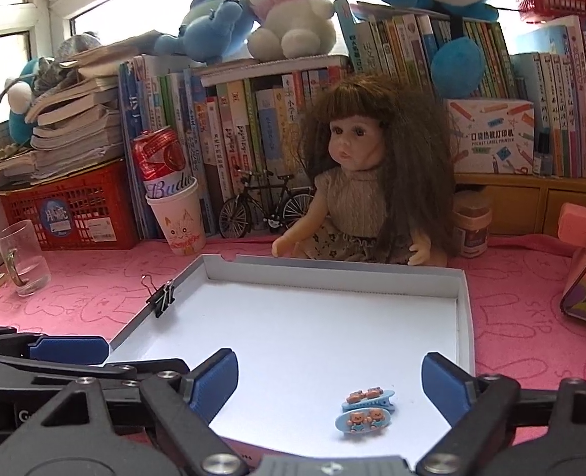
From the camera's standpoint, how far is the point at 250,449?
205 mm

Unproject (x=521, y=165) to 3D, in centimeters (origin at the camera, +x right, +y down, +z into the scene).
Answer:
(29.6, -10.1, 42.6)

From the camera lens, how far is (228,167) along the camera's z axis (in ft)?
1.870

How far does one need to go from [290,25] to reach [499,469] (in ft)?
1.866

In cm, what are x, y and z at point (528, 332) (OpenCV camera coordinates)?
(22.1, 8.7, 29.8)

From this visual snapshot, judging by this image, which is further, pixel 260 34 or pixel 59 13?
pixel 59 13

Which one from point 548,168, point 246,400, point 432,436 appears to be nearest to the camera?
point 432,436

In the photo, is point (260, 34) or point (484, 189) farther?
point (260, 34)

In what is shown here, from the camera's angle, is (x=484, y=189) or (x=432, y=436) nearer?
(x=432, y=436)

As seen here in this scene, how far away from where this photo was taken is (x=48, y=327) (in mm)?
409

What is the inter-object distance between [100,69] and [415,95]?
0.507m

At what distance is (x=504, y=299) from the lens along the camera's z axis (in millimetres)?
349

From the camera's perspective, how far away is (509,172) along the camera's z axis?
436mm

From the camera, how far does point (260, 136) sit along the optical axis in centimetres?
55.0

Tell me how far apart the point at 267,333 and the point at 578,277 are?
306 millimetres

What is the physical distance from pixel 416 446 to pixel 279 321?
0.188m

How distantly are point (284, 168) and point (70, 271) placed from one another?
1.283ft

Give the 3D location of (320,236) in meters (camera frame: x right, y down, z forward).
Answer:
(0.035, -0.002, 0.474)

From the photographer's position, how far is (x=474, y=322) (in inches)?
12.88

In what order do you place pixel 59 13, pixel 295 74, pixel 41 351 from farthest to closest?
1. pixel 59 13
2. pixel 295 74
3. pixel 41 351

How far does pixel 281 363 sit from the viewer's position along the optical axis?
316 millimetres

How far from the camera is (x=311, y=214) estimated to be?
46.3cm

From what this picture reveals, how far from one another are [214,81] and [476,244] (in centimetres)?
42.1
